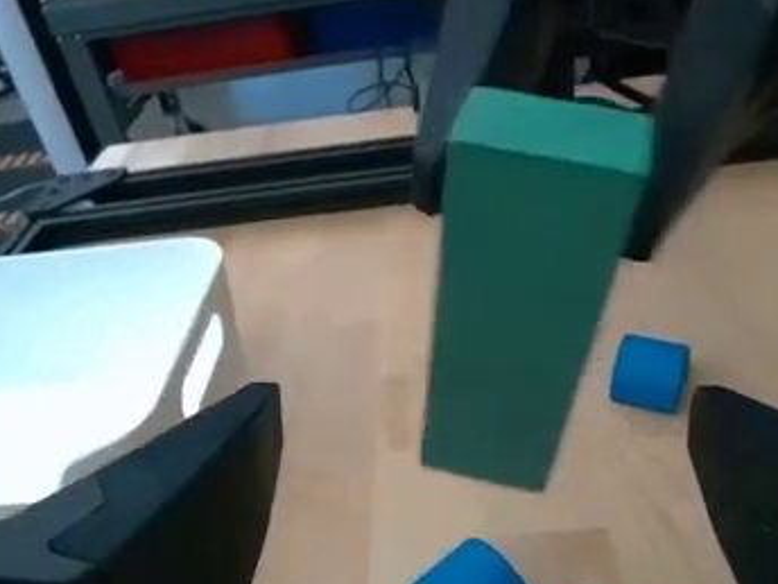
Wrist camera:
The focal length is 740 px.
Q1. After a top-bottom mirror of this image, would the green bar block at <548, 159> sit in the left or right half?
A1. Right

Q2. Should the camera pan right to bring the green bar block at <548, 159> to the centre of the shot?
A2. Yes

